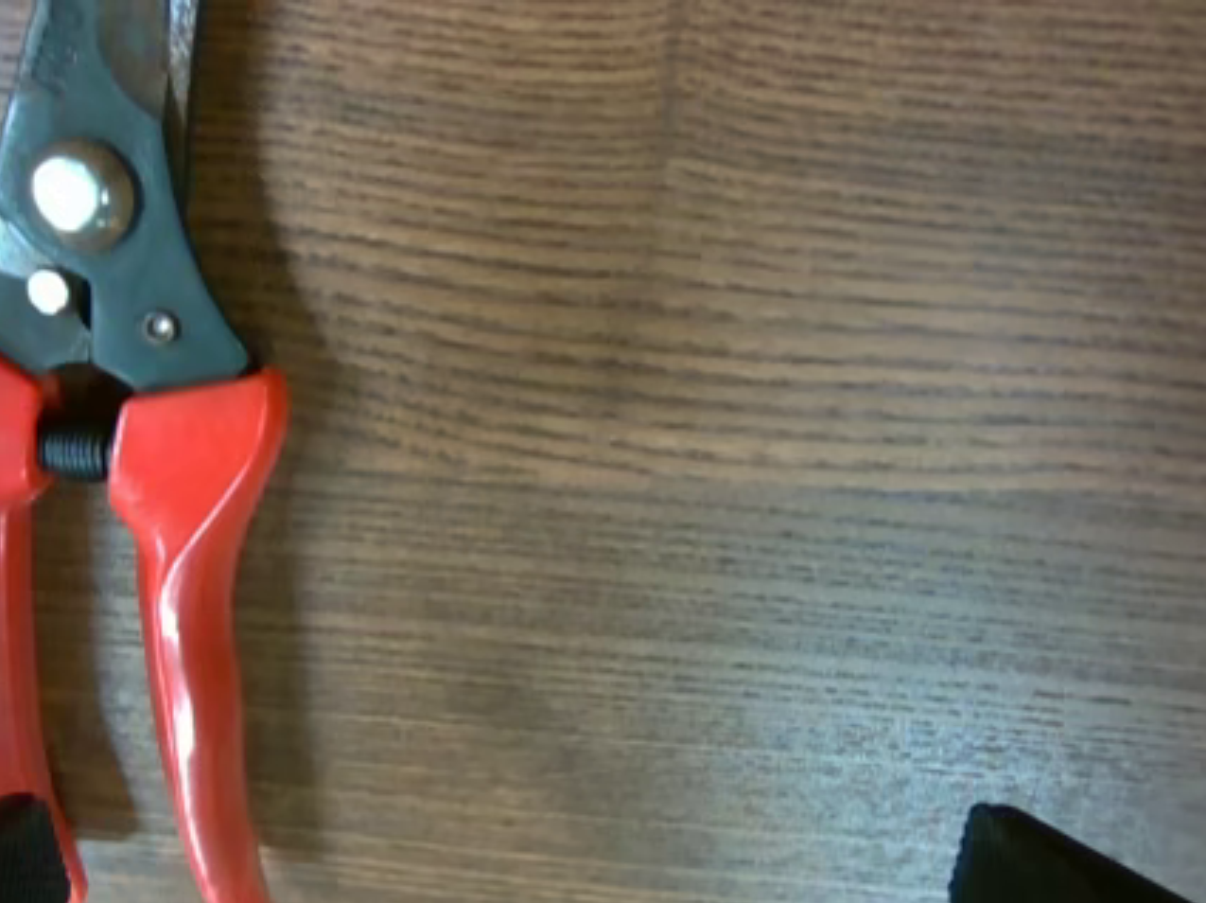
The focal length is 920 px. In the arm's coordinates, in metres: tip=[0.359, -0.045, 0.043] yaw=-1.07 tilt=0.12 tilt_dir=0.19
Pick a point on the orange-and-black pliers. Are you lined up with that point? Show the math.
Orange-and-black pliers: at (75, 288)
Going straight down, the gripper lands at: (500, 619)
Gap right in the image ≈ -0.055 m
Gap up in the image ≈ 0.053 m
Image right, in the arm's axes = (cos(yaw), sin(yaw)) = (cos(-1.07), sin(-1.07)) = (0.480, -0.877)
Image up, in the arm's axes = (-sin(yaw), cos(yaw)) = (0.877, 0.480)
Move = gap right × image right + gap up × image up = -0.055 × (0.480, -0.877) + 0.053 × (0.877, 0.480) = (0.020, 0.074) m
New position = tip + move = (0.359, -0.045) + (0.020, 0.074) = (0.379, 0.029) m
Length of the move = √(0.020² + 0.074²) = 0.077 m
Lined up (within 0.02 m)? 0.077 ≥ 0.02, so no
